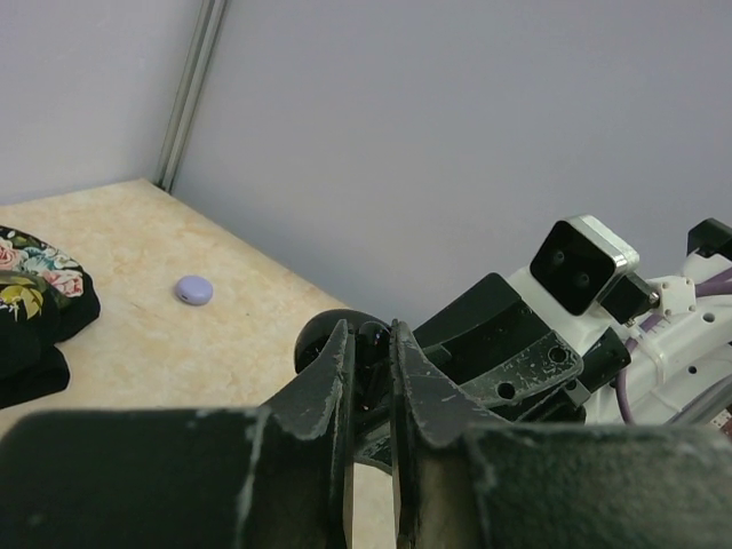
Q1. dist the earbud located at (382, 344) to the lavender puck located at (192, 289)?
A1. 20.8 inches

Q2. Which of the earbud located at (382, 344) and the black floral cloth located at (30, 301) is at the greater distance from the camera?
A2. the black floral cloth

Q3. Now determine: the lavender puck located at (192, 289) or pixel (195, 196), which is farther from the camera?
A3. pixel (195, 196)

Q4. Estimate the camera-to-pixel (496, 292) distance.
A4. 9.1 inches

